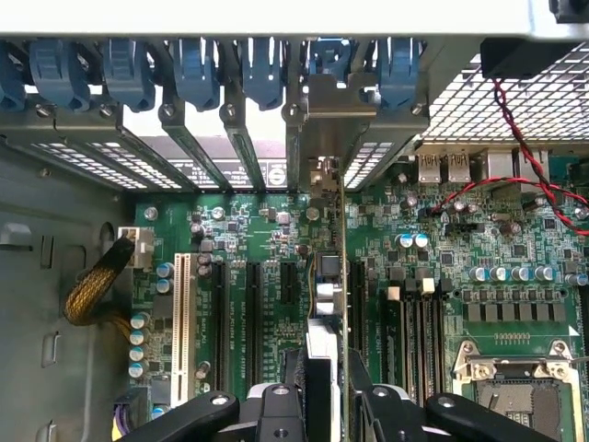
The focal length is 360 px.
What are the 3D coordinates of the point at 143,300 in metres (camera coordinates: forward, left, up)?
(0.219, 0.091, -0.046)

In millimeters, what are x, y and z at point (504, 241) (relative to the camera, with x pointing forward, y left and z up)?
(226, -133, -10)

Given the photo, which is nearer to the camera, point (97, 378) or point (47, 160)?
point (47, 160)

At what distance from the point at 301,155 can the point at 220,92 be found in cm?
4.6

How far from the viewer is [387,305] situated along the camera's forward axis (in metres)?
0.21

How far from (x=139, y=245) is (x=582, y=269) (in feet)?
0.88

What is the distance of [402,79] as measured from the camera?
0.11 m

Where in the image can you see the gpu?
(327, 290)

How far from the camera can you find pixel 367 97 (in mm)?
115

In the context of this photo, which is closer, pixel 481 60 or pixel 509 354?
pixel 481 60

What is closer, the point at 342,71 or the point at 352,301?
the point at 342,71

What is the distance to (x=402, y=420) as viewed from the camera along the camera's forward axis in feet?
0.30

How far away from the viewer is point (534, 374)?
8.42 inches

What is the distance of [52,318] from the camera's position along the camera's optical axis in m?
0.16

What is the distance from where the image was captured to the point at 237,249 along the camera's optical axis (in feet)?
0.73

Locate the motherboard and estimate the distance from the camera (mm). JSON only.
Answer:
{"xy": [515, 250], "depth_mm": 224}

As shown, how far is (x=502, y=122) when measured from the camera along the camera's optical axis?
6.60 inches

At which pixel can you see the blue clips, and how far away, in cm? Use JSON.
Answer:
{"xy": [261, 68], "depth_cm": 10.4}

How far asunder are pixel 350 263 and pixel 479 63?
0.426ft

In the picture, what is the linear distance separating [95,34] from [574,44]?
0.11 m
